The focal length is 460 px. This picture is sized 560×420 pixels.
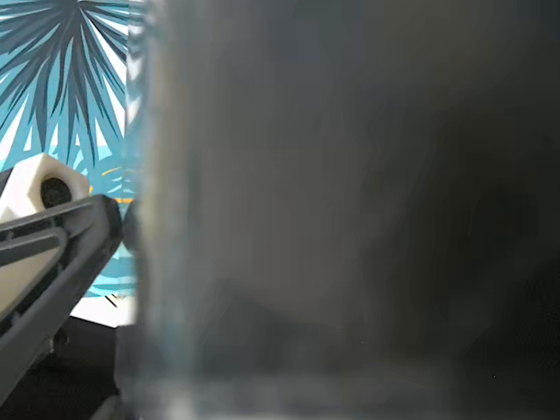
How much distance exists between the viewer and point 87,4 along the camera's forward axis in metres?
0.606

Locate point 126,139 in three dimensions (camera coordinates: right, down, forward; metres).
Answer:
(-0.210, -0.092, 0.612)

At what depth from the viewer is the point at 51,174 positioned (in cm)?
21.9

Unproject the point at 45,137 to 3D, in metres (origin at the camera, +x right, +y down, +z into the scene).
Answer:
(-0.306, -0.090, 0.577)

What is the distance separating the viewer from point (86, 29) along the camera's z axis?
1.980ft

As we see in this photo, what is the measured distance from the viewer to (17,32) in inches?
22.56

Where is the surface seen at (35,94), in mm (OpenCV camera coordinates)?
(-321, -142, 576)

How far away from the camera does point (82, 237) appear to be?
127 millimetres

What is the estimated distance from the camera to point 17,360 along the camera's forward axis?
0.119m

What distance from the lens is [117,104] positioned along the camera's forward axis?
2.004 ft

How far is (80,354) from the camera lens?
19.7 cm

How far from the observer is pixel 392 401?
0.066m
